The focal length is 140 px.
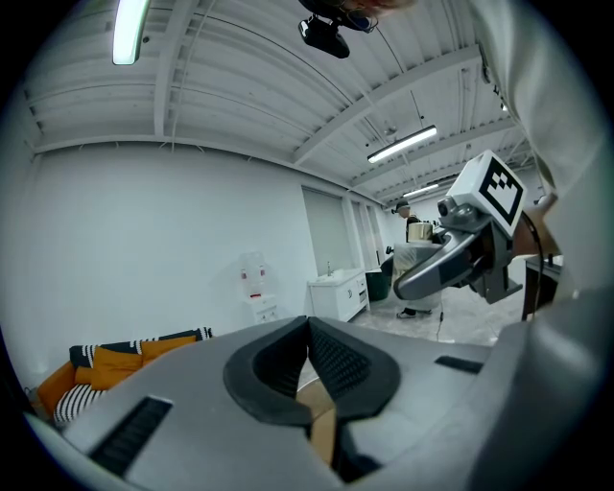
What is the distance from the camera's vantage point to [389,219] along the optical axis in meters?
5.411

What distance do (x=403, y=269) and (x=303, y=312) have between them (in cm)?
225.8

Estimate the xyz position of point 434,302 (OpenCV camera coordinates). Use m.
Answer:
(0.124, 0.056, 0.111)

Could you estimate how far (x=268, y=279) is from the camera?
188.0 cm

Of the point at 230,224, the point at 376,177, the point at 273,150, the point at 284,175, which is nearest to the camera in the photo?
the point at 230,224

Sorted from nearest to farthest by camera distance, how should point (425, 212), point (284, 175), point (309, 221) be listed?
point (284, 175), point (309, 221), point (425, 212)

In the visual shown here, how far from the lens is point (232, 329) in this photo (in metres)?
1.441

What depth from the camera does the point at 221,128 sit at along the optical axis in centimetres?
144.8

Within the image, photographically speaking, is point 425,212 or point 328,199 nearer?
point 328,199

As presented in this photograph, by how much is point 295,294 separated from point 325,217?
1.845 m

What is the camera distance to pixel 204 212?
1489mm

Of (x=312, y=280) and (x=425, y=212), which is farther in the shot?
(x=425, y=212)

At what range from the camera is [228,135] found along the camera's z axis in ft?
5.225

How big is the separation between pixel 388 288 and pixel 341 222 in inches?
76.41

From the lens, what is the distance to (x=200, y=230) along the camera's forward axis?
4.703 ft

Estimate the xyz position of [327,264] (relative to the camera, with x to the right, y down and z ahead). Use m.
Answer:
(0.397, 0.386, 2.914)

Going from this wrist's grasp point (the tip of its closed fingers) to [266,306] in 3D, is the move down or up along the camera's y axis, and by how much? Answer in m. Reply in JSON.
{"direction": "down", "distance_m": 0.599}

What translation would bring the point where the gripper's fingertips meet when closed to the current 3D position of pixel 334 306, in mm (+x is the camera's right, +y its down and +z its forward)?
(376, 846, 1905)

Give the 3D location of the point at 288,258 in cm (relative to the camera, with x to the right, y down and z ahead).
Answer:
(-30.0, 20.0, 216.7)

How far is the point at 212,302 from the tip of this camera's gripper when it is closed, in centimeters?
175.1

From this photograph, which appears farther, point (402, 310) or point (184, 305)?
point (402, 310)

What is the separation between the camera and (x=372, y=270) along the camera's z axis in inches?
121.01

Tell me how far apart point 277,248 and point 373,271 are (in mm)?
2165

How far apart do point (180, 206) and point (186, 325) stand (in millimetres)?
1301

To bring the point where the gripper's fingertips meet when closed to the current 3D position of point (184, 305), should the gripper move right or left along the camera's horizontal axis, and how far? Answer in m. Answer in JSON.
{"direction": "left", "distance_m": 1.287}

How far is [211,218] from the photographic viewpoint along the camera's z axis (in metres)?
1.537

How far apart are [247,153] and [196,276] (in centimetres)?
180.4
